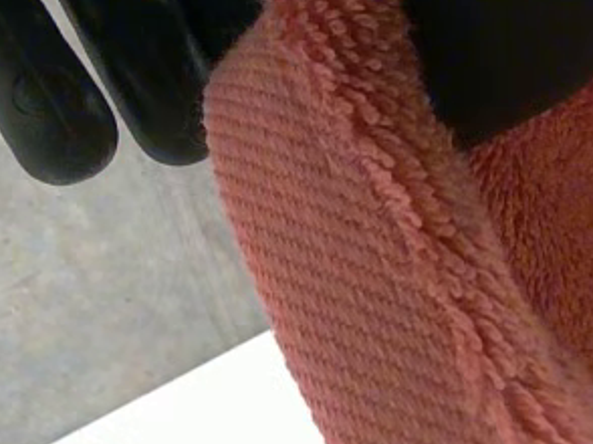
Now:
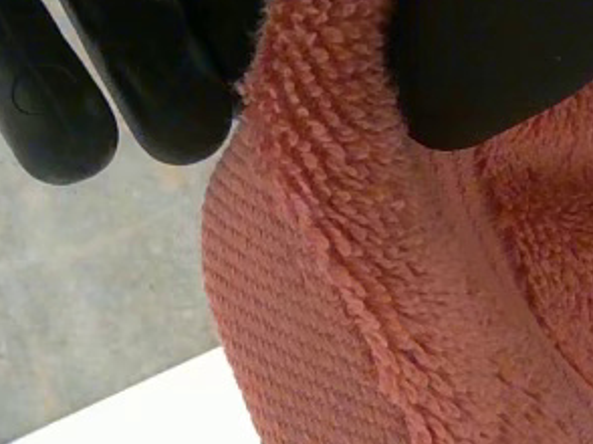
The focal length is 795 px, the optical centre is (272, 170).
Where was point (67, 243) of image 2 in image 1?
out of view
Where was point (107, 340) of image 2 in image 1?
out of view
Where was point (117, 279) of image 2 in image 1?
out of view
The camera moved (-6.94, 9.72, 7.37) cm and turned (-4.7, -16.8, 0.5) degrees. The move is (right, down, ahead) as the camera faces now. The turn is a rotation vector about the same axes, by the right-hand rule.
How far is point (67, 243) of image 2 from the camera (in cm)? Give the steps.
Match in image 1: out of view, so can't triangulate
Estimated depth ≈ 63.5 cm
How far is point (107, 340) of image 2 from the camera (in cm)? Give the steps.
Match in image 1: out of view, so can't triangulate
Estimated depth ≈ 64.6 cm
